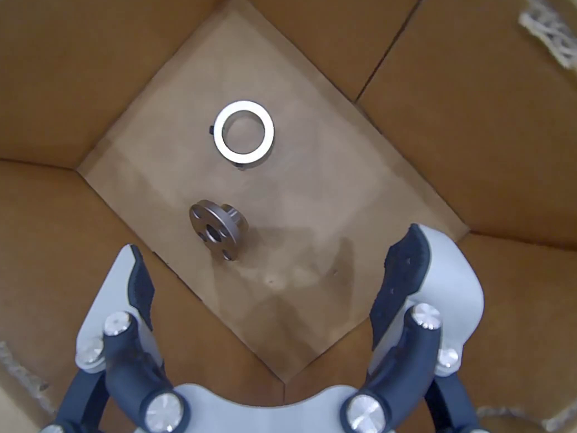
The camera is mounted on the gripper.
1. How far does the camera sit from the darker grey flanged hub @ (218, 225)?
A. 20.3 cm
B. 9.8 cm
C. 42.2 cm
A. 20.3 cm
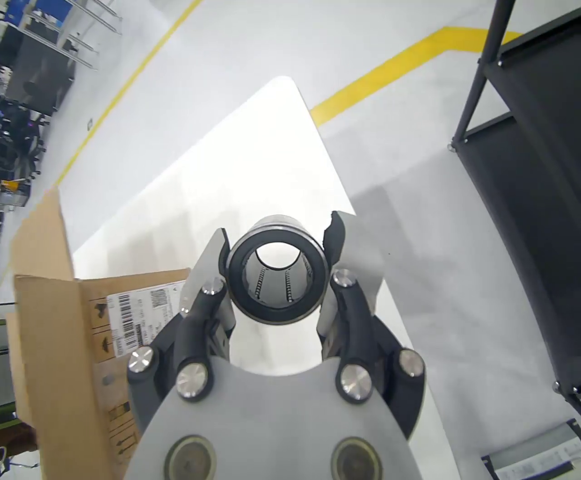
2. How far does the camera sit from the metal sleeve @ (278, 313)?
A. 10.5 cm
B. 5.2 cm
A. 10.5 cm
